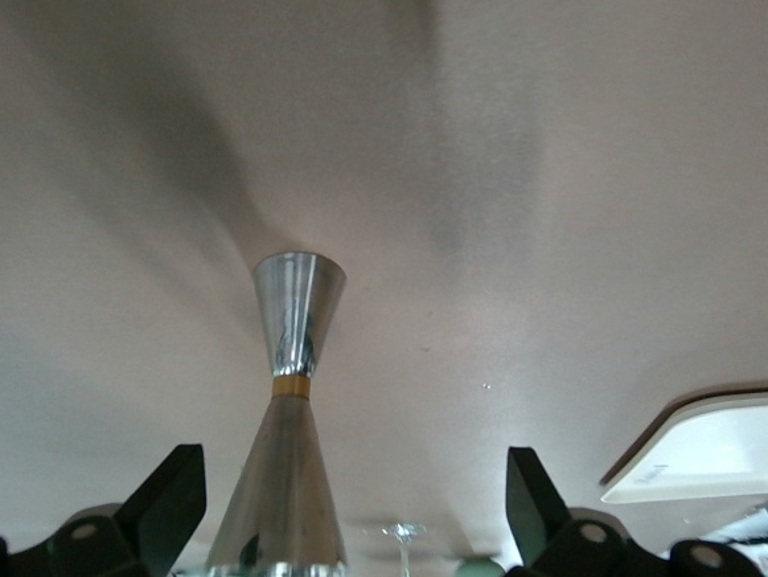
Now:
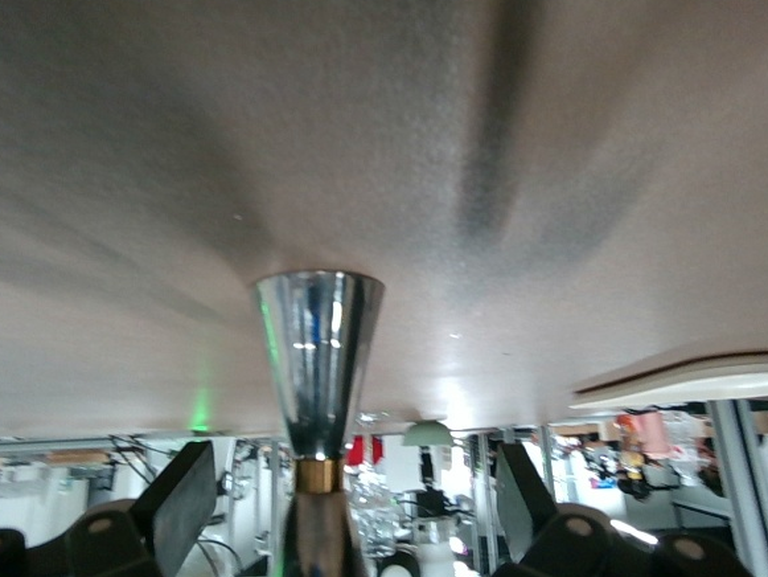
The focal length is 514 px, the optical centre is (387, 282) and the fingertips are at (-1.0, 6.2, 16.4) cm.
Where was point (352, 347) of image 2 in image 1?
[319, 310]
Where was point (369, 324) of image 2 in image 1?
[334, 301]
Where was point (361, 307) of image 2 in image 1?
[327, 284]
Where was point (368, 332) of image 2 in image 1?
[334, 307]
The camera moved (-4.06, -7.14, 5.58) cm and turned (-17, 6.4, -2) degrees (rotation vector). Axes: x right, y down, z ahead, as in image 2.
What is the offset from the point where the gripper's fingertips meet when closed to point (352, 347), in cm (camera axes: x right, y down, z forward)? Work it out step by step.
In image 1: (319, 310)
Lens distortion: small
Without the rotation = (319, 310) rotated by (17, -6.4, 2) degrees = (258, 150)
Shift in y = 150 - 347 = -197 px
Pixels from centre = 150 - 282 = -132 px
Depth = (focal length * move down - pixels from centre * move ahead) / shift = (514 * (-7.14) - (-132) * 5.58) / (-197) = (-3669.96 - (-736.56)) / (-197) = -2933.4 / (-197) = 14.9 cm
Right of the camera = (x - centre x) * depth / focal length = (352 - 387) * 14.9 / 514 = -1.0 cm
Down from the camera = (y - centre y) * depth / focal length = (347 - 282) * 14.9 / 514 = 1.9 cm
From the fingertips = (right, down, depth) - fingertips = (-1.0, 1.9, 14.9) - (-1.0, 6.2, 16.4) = (0.0, -4.3, -1.5) cm
Would closing now pinch that exact spot? no
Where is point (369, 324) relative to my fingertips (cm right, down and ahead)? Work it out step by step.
In image 1: (334, 301)
Lens distortion: small
Without the rotation = (334, 301) rotated by (17, -6.4, 2) degrees = (274, 141)
Shift in y = 141 - 324 = -183 px
Pixels from centre = 141 - 282 = -141 px
Depth = (focal length * move down - pixels from centre * move ahead) / shift = (514 * (-7.14) - (-141) * 5.58) / (-183) = (-3669.96 - (-786.78)) / (-183) = -2883.18 / (-183) = 15.8 cm
Right of the camera = (x - centre x) * depth / focal length = (369 - 387) * 15.8 / 514 = -0.6 cm
Down from the camera = (y - centre y) * depth / focal length = (324 - 282) * 15.8 / 514 = 1.3 cm
From the fingertips = (right, down, depth) - fingertips = (-0.6, 1.3, 15.8) - (-1.0, 6.2, 16.4) = (0.4, -4.9, -0.6) cm
Would closing now pinch that exact spot? no
